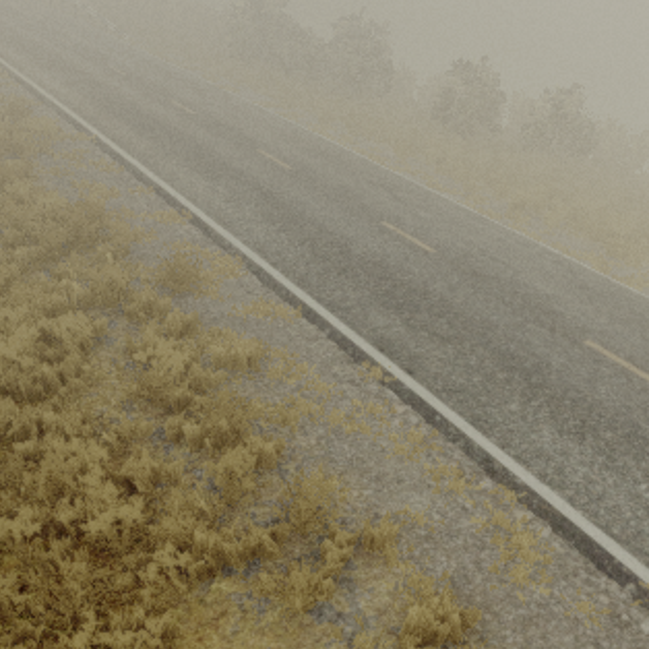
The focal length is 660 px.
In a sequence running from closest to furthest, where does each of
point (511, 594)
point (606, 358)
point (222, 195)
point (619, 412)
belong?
point (511, 594), point (619, 412), point (606, 358), point (222, 195)

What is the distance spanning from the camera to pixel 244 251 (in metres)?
12.7

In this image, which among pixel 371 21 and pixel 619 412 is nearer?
pixel 619 412

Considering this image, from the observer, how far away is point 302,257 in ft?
41.5

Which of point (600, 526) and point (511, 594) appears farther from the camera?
point (600, 526)

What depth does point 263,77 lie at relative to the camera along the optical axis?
32256 millimetres

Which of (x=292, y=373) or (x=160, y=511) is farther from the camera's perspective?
(x=292, y=373)

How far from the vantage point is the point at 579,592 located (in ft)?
19.0

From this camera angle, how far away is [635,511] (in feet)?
22.4

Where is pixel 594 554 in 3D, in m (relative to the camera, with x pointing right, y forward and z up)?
(2.81, 6.32, -2.39)

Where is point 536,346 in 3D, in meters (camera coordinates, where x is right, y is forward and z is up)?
(3.40, 10.29, -0.36)

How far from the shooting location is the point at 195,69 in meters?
32.3

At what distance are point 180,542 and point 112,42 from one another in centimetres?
3315

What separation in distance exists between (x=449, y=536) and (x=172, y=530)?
2727 mm

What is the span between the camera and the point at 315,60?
33.7 meters

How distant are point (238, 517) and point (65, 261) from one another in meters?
7.10

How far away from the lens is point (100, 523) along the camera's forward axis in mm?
5782

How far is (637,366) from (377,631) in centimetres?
683

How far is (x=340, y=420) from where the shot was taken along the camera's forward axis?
8.14m

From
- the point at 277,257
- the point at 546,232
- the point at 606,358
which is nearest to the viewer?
the point at 606,358

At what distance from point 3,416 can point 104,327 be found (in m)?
2.56
